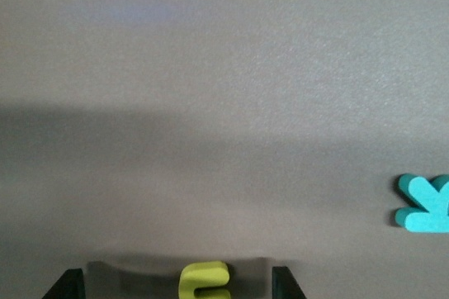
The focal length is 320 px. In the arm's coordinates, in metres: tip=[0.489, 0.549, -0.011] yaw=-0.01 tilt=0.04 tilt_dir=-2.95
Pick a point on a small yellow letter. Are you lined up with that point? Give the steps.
Small yellow letter: pixel (205, 288)
Spot straight below the gripper: (178, 272)
Gap right in the image ≈ 0.014 m
Gap up in the image ≈ -0.003 m
Image right, in the arm's axes = (cos(yaw), sin(yaw)) = (cos(-0.01), sin(-0.01)) = (1.000, -0.010)
Image up, in the arm's axes = (-sin(yaw), cos(yaw)) = (0.010, 1.000)
Move = gap right × image right + gap up × image up = 0.014 × (1.000, -0.010) + (-0.003) × (0.010, 1.000) = (0.014, -0.003) m
Goal = tip + move = (0.489, 0.549) + (0.014, -0.003) = (0.503, 0.546) m
Distance to move = √(0.014² + (-0.003)²) = 0.014 m
Lined up (within 0.02 m)? 0.014 < 0.02, so yes
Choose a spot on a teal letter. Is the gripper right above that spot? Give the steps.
Teal letter: pixel (432, 204)
Spot straight below the gripper: (178, 272)
Gap right in the image ≈ 0.116 m
Gap up in the image ≈ 0.040 m
Image right, in the arm's axes = (cos(yaw), sin(yaw)) = (cos(-0.01), sin(-0.01)) = (1.000, -0.010)
Image up, in the arm's axes = (-sin(yaw), cos(yaw)) = (0.010, 1.000)
Move = gap right × image right + gap up × image up = 0.116 × (1.000, -0.010) + 0.040 × (0.010, 1.000) = (0.116, 0.039) m
Goal = tip + move = (0.489, 0.549) + (0.116, 0.039) = (0.605, 0.588) m
Distance to move = √(0.116² + 0.039²) = 0.122 m
Lined up (within 0.02 m)? 0.122 ≥ 0.02, so no
